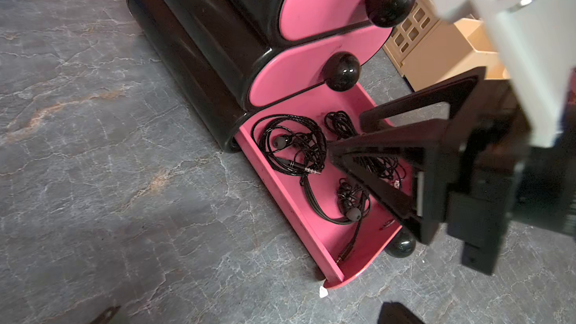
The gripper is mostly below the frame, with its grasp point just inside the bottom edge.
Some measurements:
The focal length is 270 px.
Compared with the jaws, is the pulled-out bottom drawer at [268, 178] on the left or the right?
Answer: right
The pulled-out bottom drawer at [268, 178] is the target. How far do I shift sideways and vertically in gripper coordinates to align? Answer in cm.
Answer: right: 1.2, down: 2.5
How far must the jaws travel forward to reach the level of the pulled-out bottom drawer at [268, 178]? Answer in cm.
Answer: 13.9
